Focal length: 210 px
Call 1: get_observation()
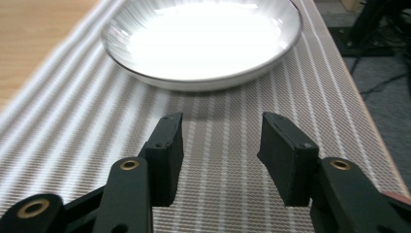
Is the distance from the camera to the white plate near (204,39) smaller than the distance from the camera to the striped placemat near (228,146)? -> no
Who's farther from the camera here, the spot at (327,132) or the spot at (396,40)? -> spot at (396,40)
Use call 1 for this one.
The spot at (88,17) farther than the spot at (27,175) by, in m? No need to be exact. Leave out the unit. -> 0.15
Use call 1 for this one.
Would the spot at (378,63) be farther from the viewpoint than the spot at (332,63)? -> yes
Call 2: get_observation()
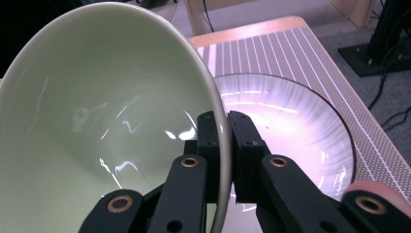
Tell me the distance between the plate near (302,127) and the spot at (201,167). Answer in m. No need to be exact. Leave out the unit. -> 0.16
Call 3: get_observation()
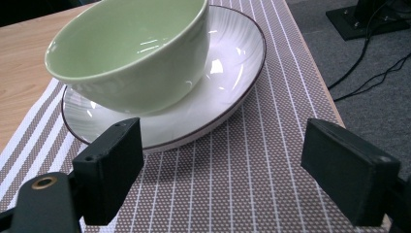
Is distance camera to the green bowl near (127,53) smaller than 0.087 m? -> no
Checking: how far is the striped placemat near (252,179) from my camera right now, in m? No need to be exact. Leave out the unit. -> 0.13
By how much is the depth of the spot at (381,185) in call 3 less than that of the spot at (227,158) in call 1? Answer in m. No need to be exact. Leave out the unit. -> 0.08
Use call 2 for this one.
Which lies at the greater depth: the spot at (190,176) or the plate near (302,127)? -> plate near (302,127)
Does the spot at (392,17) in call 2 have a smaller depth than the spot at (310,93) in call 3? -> no
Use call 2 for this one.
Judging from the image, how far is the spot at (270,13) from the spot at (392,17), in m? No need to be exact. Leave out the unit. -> 1.04
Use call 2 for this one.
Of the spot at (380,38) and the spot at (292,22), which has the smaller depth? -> spot at (292,22)
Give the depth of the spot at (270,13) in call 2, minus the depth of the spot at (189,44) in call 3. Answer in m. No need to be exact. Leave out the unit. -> 1.79
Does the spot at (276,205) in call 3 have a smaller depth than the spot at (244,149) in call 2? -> no
